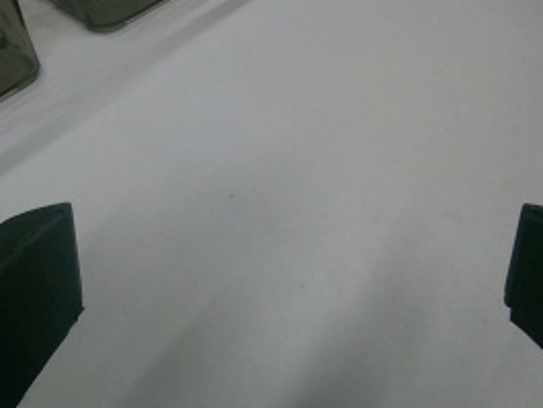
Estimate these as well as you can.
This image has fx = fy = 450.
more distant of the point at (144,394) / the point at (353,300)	The point at (353,300)
